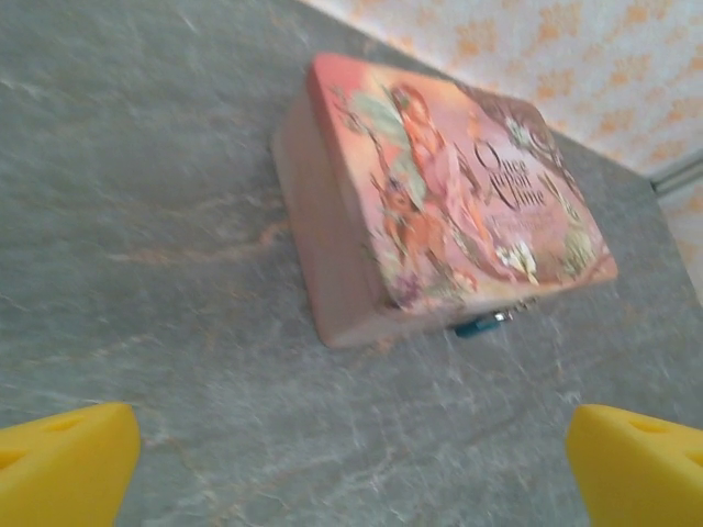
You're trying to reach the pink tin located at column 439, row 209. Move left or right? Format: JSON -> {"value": "right"}
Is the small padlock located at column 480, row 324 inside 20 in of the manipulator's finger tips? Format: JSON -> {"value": true}
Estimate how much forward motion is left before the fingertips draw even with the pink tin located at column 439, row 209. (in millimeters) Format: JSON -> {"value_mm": 189}
